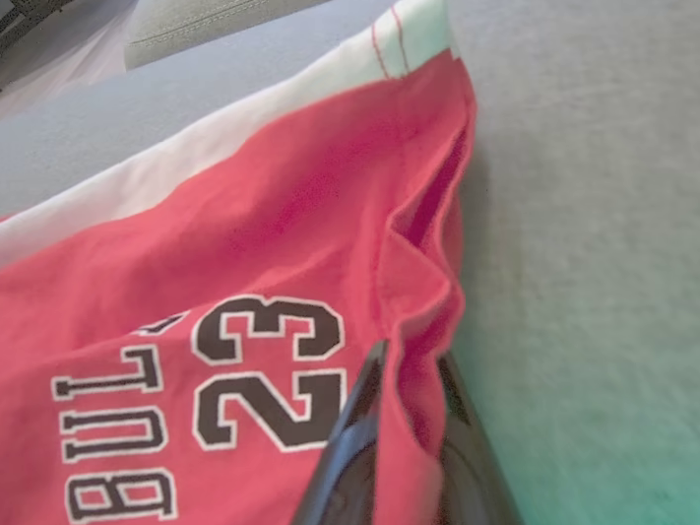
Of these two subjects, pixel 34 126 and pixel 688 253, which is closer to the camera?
pixel 688 253

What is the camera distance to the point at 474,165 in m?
0.14

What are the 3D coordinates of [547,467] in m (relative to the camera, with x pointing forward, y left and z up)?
(0.081, -0.036, -0.037)

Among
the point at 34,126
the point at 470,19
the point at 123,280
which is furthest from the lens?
the point at 34,126

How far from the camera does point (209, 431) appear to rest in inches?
4.46

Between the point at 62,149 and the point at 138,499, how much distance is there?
24.3 centimetres

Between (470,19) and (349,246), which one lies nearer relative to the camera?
(349,246)

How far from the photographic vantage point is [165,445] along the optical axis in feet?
0.39

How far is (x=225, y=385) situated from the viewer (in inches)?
4.66

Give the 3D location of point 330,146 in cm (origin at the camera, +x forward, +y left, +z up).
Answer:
(14.4, 0.5, 3.3)

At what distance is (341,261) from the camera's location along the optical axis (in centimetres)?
13.2

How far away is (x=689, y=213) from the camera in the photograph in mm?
100

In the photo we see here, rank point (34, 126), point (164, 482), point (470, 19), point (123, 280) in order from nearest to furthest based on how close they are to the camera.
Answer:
point (164, 482), point (123, 280), point (470, 19), point (34, 126)

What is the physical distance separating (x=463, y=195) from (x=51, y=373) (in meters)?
0.12

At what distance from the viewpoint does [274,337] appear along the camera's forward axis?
122 mm

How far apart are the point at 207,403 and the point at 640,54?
0.505 ft

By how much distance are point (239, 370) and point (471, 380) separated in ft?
0.19

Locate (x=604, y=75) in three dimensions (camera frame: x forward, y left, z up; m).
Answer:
(0.139, -0.073, 0.054)

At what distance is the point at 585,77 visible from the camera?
0.14m

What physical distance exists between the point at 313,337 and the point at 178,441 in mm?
40

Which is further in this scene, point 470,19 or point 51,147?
point 51,147

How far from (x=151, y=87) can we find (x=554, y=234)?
0.900 ft

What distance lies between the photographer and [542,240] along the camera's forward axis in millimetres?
111
